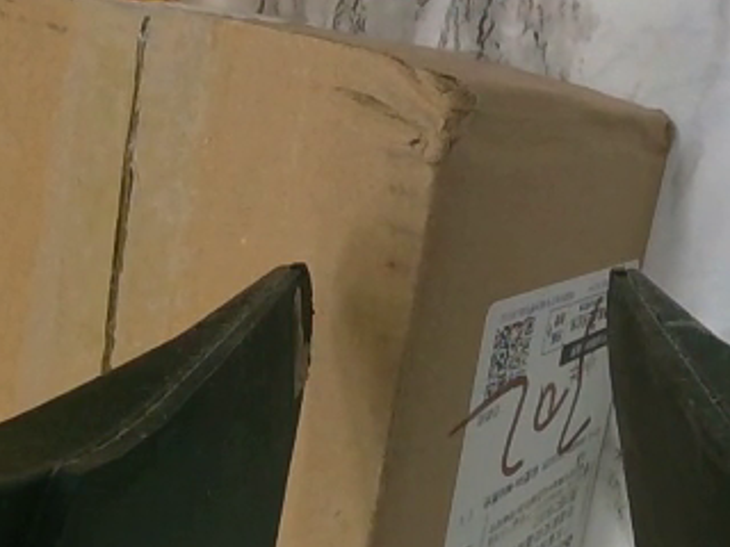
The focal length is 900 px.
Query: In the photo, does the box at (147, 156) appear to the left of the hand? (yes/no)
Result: yes
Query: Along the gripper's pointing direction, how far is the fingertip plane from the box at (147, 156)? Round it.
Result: 4 cm ahead.
